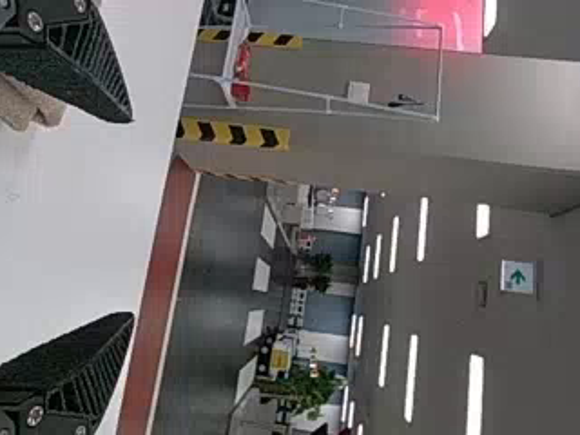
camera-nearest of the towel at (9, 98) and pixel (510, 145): the towel at (9, 98)
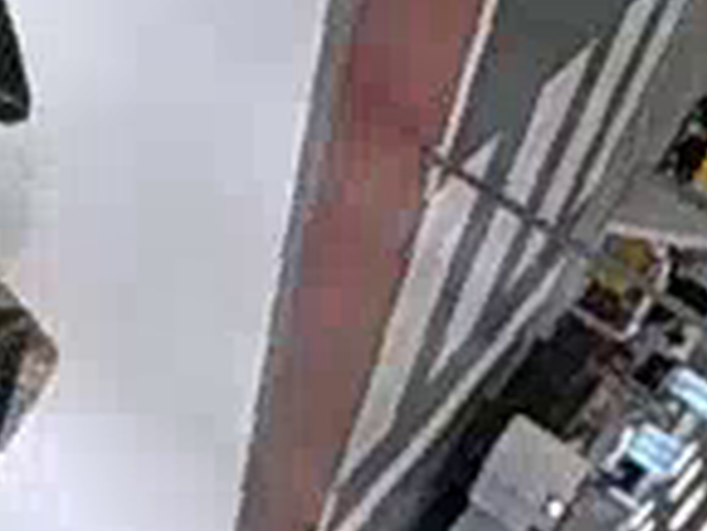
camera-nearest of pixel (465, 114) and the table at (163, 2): the table at (163, 2)
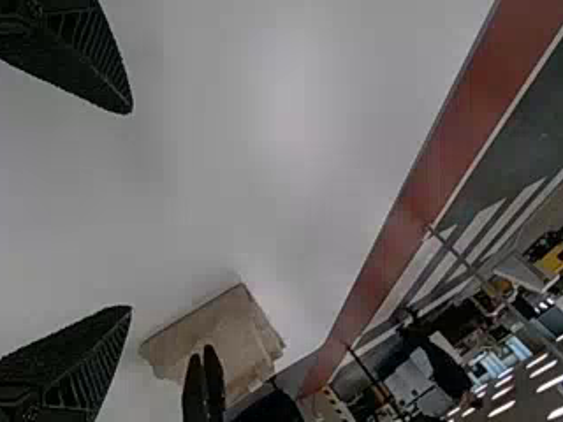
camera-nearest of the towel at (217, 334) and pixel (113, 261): pixel (113, 261)
